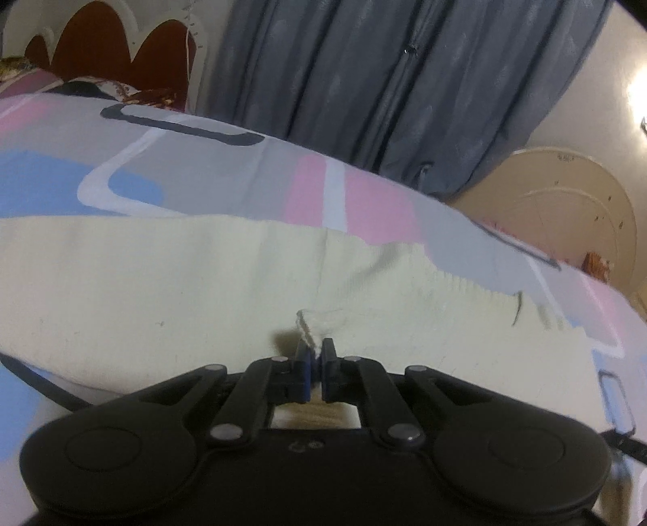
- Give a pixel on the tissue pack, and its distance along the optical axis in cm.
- I can't tell, because I don't see any tissue pack.
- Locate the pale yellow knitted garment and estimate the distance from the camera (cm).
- (194, 283), 17.7 cm
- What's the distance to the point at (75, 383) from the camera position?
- Somewhere near 10.6 cm.
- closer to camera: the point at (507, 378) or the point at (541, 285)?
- The point at (507, 378) is nearer the lens.
